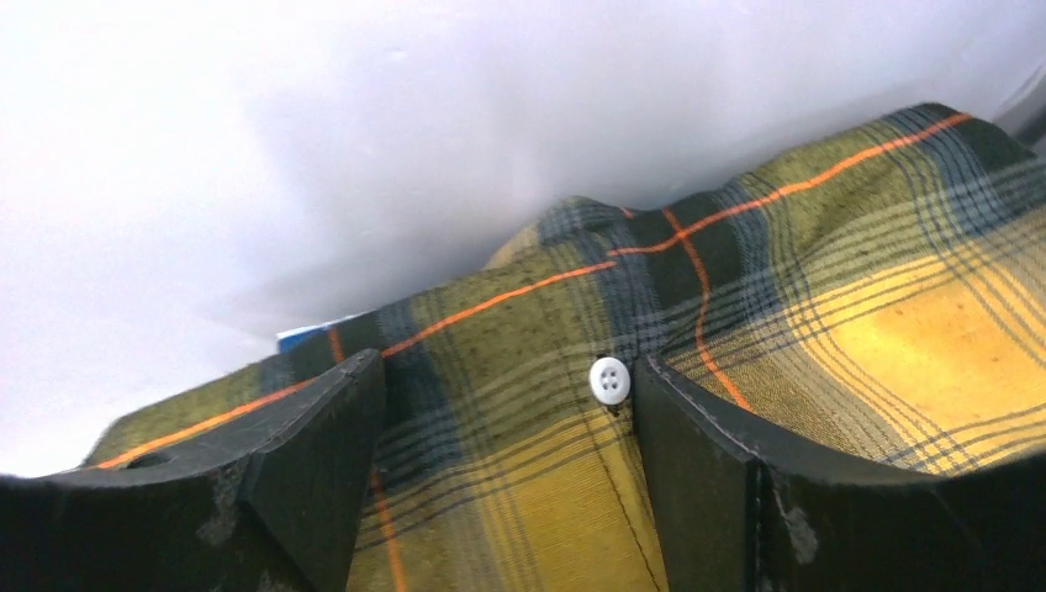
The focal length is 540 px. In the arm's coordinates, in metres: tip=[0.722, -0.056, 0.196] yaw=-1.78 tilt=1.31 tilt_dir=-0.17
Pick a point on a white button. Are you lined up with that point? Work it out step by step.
White button: pixel (608, 373)
Going straight down, the gripper lands at: (505, 367)
Error right in the image ≈ 0.028 m
Error up in the image ≈ -0.002 m
Image right, in the arm's axes = (cos(yaw), sin(yaw)) = (cos(-1.78), sin(-1.78)) = (-0.208, -0.978)
Image up, in the arm's axes = (-sin(yaw), cos(yaw)) = (0.978, -0.208)
Move = error right * image right + error up * image up = 0.028 * (-0.208, -0.978) + (-0.002) * (0.978, -0.208) = (-0.008, -0.027) m
New position = tip + move = (0.722, -0.056) + (-0.008, -0.027) = (0.714, -0.083) m
Length of the move = sqrt((-0.008)^2 + (-0.027)^2) = 0.028 m
Lined up (within 0.02 m)? 0.028 >= 0.02, so no
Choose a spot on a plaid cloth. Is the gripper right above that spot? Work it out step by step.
Plaid cloth: pixel (829, 286)
Going straight down, the gripper lands at: (505, 367)
Error right in the image ≈ 0.099 m
Error up in the image ≈ 0.027 m
Image right, in the arm's axes = (cos(yaw), sin(yaw)) = (cos(-1.78), sin(-1.78)) = (-0.208, -0.978)
Image up, in the arm's axes = (-sin(yaw), cos(yaw)) = (0.978, -0.208)
Move = error right * image right + error up * image up = 0.099 * (-0.208, -0.978) + 0.027 * (0.978, -0.208) = (0.006, -0.102) m
New position = tip + move = (0.722, -0.056) + (0.006, -0.102) = (0.728, -0.158) m
Length of the move = sqrt(0.006^2 + (-0.102)^2) = 0.102 m
Lined up (within 0.02 m)? 0.102 >= 0.02, so no
